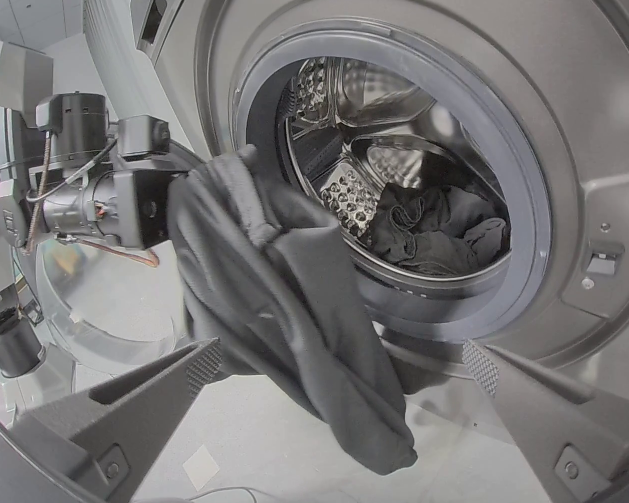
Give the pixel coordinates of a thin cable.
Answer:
(241,488)

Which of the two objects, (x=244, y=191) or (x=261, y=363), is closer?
(x=244, y=191)

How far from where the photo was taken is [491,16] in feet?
0.214

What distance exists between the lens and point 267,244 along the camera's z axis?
0.510 feet

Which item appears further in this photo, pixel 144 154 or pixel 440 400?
pixel 440 400

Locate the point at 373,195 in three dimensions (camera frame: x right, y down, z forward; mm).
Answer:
(126, -120, 539)

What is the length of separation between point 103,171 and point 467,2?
25.9 cm

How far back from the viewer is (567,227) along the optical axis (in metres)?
0.101

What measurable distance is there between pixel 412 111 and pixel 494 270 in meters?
0.299

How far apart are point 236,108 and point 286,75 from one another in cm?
6.6

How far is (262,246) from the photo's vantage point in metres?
0.156

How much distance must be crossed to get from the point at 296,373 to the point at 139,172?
7.08 inches

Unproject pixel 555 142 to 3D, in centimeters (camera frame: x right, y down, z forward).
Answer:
(11.0, -4.6, 8.2)

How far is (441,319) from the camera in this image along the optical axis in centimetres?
26.2

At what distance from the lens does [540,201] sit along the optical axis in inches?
4.02

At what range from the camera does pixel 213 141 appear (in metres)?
0.322

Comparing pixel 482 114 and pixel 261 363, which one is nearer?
pixel 482 114

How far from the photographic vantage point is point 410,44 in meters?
0.096
